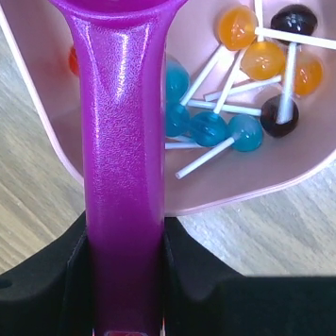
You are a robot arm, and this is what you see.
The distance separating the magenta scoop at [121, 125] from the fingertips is 6.0 centimetres.
